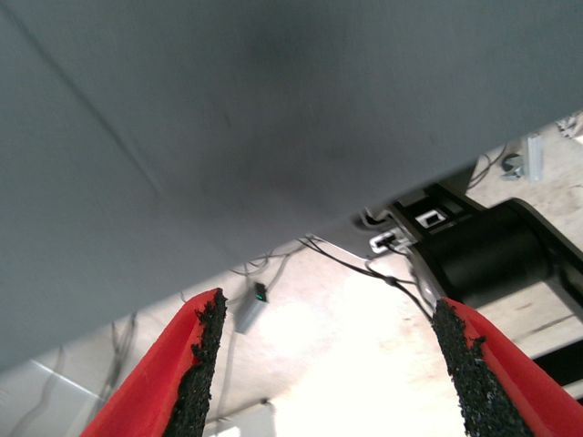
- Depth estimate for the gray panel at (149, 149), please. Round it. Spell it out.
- sixteen centimetres
